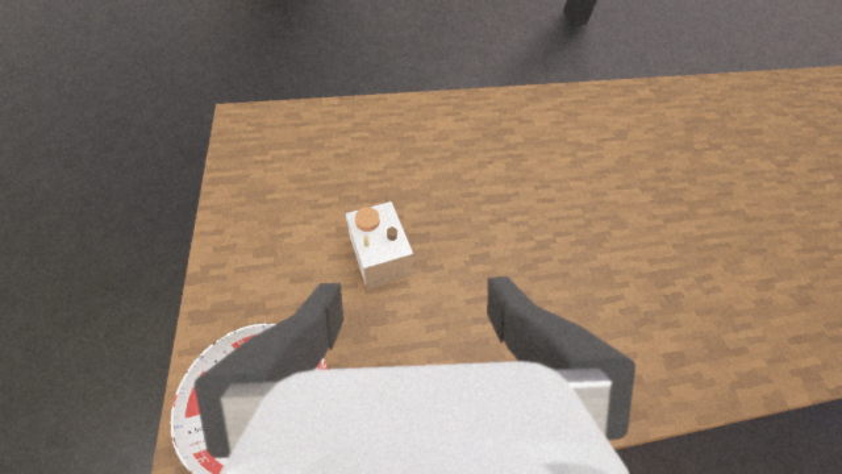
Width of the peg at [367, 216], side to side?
0.028 m
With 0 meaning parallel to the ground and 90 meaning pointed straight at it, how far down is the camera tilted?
57 degrees
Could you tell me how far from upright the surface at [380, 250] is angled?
90 degrees
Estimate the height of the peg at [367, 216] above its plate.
0.010 m
